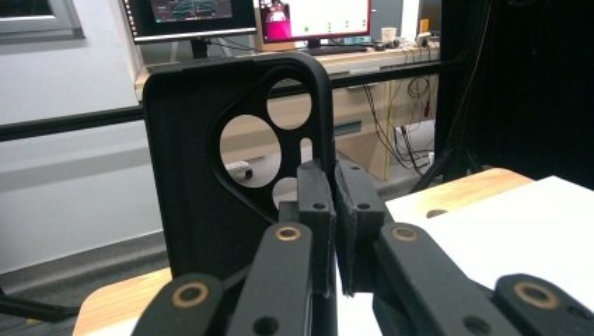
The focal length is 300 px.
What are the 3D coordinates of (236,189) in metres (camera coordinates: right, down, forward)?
(-0.032, 0.012, 0.162)

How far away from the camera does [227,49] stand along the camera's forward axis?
1.833 m

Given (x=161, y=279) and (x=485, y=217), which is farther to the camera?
(x=485, y=217)

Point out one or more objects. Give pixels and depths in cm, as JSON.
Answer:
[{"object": "case", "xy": [196, 182], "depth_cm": 16.1}]

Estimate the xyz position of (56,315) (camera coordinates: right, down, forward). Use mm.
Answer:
(-872, 541, 1094)

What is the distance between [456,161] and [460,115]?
0.770ft

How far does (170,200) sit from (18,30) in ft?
4.030

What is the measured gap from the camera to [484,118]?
4.687ft

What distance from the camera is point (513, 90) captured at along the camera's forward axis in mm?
1356

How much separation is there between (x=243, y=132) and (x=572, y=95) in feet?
4.433

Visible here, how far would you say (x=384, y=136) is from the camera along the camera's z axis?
172.5 centimetres

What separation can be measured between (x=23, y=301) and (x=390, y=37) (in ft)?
6.970

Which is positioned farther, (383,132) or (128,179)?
(383,132)

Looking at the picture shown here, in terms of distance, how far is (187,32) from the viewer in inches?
58.95

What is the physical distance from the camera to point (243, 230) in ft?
0.540

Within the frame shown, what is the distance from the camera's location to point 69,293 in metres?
1.221

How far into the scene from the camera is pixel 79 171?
119.2 cm

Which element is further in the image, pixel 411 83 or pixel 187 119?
pixel 411 83
